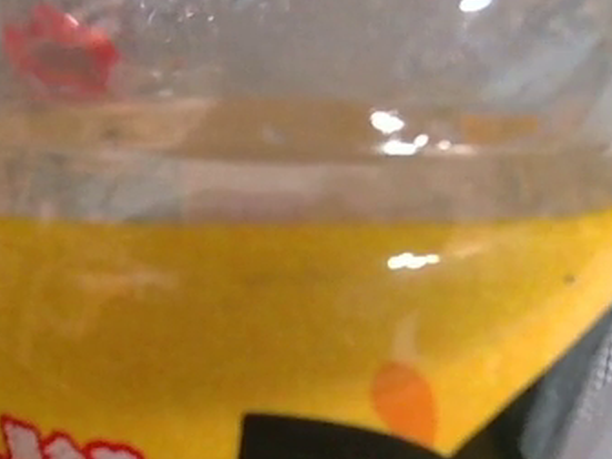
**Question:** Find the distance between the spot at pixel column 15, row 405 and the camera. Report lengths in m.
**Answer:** 0.047

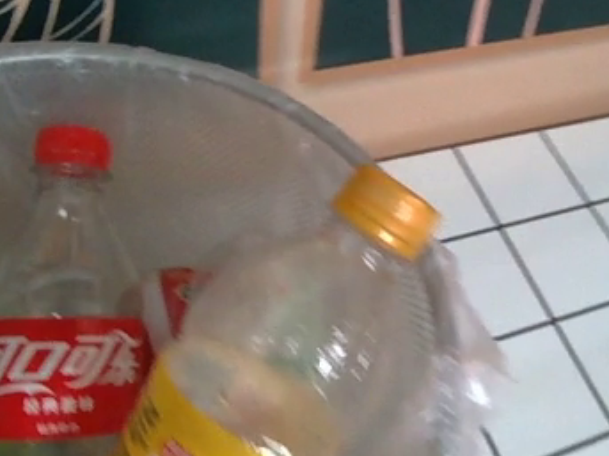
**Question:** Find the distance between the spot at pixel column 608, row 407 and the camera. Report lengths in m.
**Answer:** 0.520

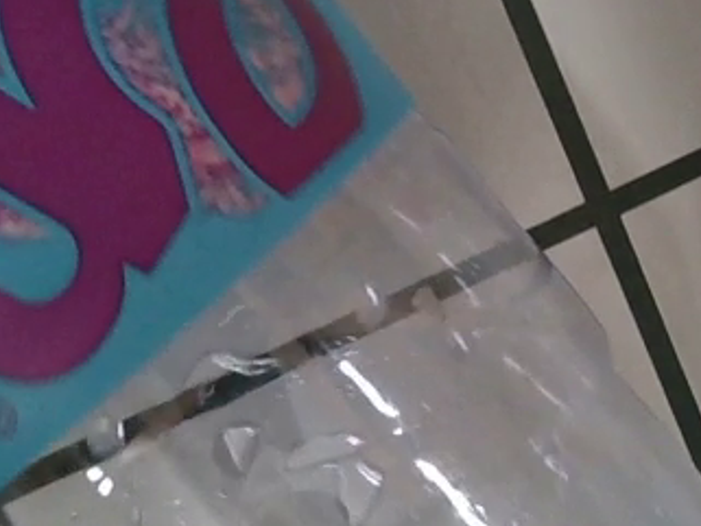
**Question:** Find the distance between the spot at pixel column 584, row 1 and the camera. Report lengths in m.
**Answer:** 0.125

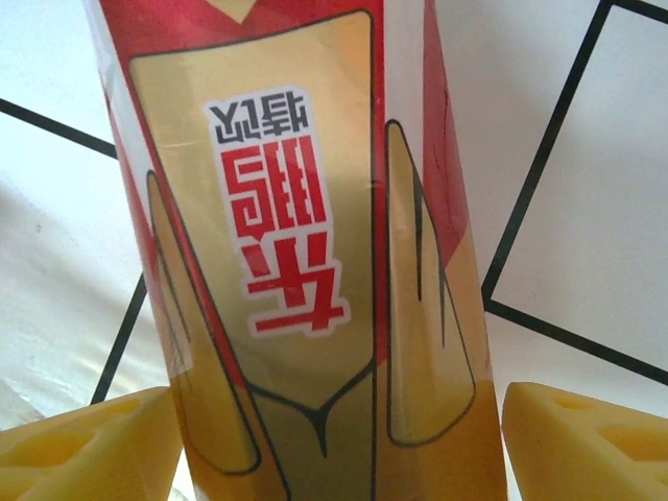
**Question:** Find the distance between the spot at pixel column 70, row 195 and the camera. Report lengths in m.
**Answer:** 0.132

